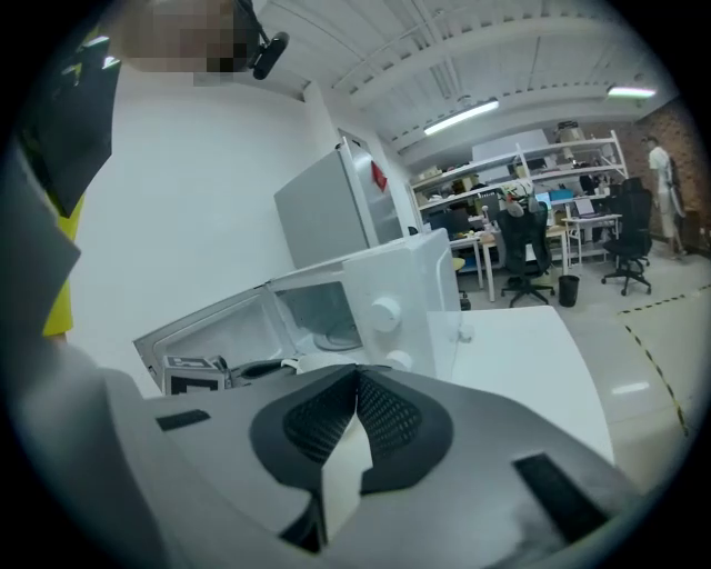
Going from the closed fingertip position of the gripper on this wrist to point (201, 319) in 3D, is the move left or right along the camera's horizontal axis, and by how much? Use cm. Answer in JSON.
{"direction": "left", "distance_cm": 33.2}

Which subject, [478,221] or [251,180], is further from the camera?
[478,221]

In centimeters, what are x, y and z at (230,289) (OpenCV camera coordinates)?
(-66.5, 3.7, 76.4)

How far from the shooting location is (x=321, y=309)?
59.4cm

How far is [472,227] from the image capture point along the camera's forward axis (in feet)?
8.16

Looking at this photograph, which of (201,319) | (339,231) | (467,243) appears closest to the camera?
(201,319)

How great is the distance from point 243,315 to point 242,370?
20.9 cm

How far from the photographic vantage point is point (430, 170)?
7.905 ft

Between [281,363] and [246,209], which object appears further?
[246,209]

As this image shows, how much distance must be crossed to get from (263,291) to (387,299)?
1.251 ft

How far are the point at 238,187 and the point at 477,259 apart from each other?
272.1 centimetres

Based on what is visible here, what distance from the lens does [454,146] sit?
2.38 m

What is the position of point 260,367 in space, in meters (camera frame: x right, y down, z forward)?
(-0.157, 0.139, 0.236)

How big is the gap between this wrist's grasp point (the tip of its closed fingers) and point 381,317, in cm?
8.9

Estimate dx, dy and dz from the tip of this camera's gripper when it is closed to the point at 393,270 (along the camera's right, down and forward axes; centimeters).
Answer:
(4.7, -6.6, 6.8)

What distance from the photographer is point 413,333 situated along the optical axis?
0.604ft

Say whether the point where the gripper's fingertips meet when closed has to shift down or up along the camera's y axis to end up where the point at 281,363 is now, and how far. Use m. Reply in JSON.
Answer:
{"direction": "down", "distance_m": 0.080}

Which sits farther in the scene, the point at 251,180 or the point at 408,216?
the point at 408,216

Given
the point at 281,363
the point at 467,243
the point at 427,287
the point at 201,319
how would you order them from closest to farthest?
the point at 427,287 → the point at 281,363 → the point at 201,319 → the point at 467,243

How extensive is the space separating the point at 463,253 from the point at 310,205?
296.1 cm

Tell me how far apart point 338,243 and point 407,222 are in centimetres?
213.1

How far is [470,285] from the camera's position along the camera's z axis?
228.0 cm

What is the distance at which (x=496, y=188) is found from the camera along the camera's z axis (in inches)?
75.21

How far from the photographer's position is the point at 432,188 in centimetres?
295.9

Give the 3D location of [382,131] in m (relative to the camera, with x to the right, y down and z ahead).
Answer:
(0.462, -2.658, 2.343)

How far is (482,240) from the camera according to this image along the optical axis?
1.62 m

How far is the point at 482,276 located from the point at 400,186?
6.717 feet
